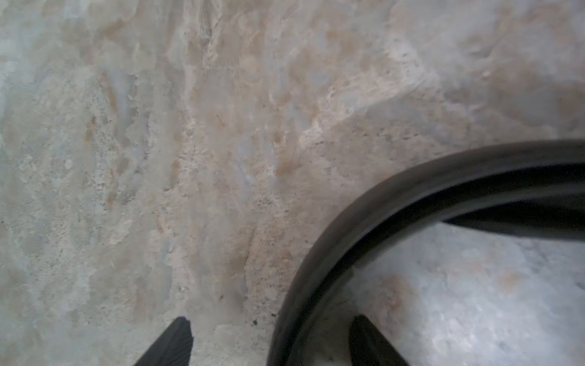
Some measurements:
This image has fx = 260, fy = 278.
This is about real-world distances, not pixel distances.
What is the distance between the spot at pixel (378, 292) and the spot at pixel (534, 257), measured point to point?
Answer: 46 millimeters
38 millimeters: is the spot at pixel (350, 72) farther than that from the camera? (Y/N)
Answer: Y
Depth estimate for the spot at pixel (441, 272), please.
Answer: 90 millimeters
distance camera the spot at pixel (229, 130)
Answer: 103 millimeters
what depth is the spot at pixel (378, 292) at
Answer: 95 millimeters
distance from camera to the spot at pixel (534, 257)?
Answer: 84 millimeters
